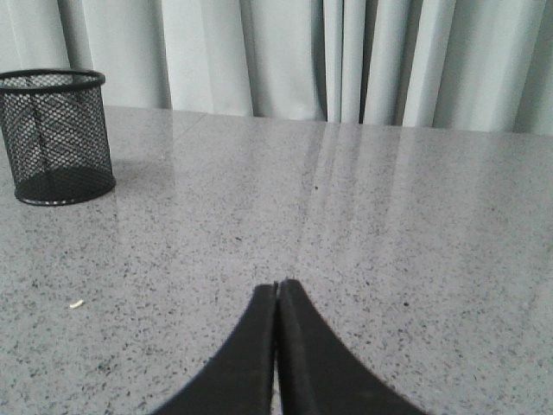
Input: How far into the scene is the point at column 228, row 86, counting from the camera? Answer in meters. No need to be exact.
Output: The depth is 0.63 meters.
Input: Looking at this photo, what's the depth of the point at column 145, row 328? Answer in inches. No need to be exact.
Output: It's roughly 9 inches from the lens.
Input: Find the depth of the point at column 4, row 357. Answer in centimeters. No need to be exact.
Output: It's about 21 centimeters away.
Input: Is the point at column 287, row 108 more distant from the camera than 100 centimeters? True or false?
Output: false
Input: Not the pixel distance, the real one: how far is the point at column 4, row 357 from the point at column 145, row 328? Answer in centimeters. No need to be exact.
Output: Straight line: 7 centimeters.
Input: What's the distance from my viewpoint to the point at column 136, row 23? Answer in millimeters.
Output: I'd say 622 millimeters.
